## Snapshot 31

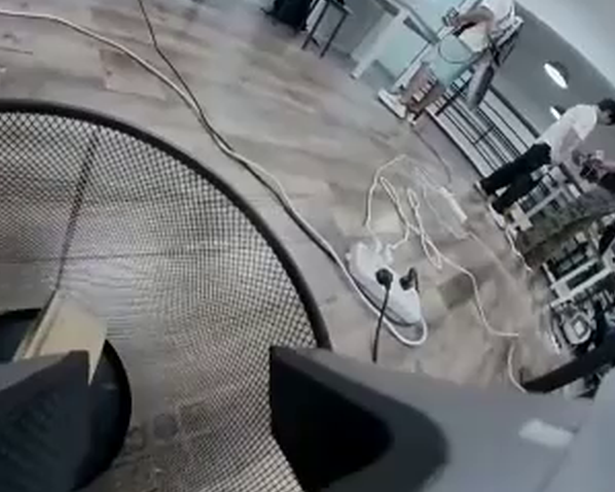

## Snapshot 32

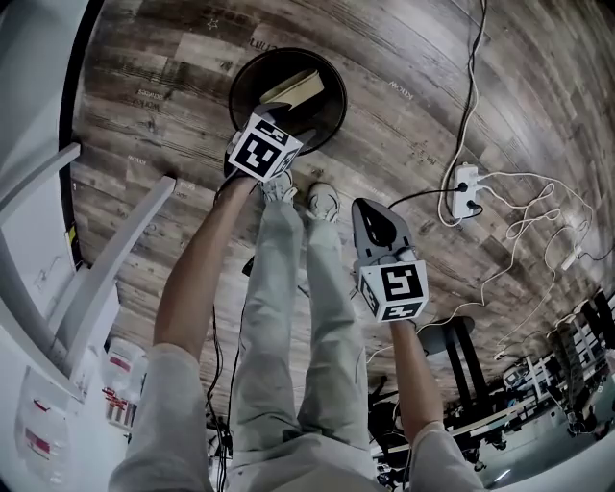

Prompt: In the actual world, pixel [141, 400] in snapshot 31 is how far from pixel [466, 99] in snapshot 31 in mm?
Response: 5465

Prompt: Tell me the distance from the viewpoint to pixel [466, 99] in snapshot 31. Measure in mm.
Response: 4500

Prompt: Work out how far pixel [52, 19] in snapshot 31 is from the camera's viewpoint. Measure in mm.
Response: 476

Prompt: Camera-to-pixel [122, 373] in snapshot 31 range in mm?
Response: 282

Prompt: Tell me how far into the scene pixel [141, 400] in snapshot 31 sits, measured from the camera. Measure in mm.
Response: 301

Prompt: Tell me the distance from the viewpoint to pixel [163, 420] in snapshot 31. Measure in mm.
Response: 309

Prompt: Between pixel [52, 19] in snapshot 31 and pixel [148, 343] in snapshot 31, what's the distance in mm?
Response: 845

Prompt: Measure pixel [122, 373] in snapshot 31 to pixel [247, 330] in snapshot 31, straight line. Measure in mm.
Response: 201

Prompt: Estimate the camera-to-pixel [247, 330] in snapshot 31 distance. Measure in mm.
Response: 453

